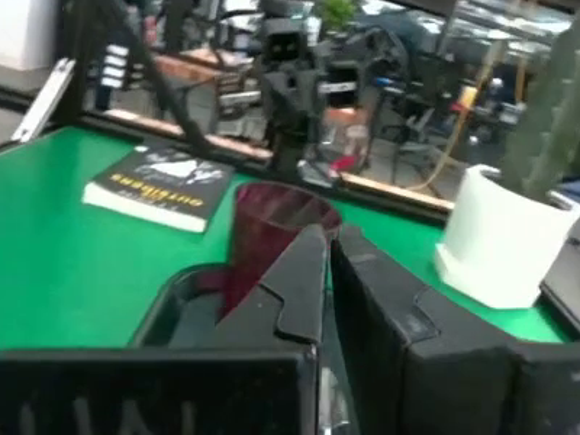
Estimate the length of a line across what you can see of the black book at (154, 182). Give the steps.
True size ≈ 14.6 cm
Endpoints: (108, 169), (220, 201)
Size in the image = sqrt((220 - 108)^2 + (201 - 169)^2) = 116 px
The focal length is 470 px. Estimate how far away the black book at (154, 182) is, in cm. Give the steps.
Distance = focal length * true size / size in the image = 470 * 14.6 / 116 = 59.2 cm
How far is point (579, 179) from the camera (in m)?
5.216
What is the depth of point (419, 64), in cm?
467.9
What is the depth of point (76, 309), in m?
0.372
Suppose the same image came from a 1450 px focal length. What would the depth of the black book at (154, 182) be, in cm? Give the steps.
Distance = focal length * true size / size in the image = 1450 * 14.6 / 116 = 182.5 cm
